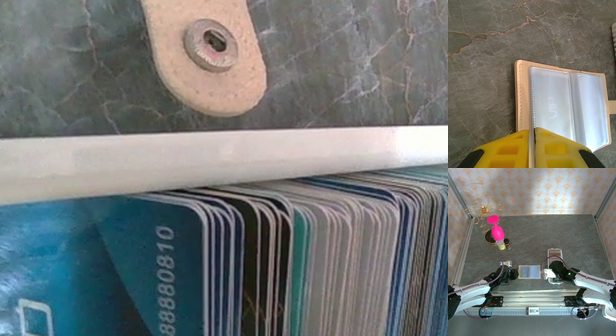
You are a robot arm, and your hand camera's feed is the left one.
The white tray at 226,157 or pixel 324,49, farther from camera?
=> That's pixel 324,49.
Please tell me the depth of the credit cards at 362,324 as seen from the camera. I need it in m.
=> Depth: 0.088 meters.
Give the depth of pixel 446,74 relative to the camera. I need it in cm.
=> Pixel 446,74 sits about 16.4 centimeters away.
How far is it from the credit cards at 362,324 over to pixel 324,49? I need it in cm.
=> Somewhere around 7.5 centimeters.
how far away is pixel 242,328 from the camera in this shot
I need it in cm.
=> The depth is 7.6 centimeters.
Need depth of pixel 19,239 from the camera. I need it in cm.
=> Its depth is about 8.2 centimeters.
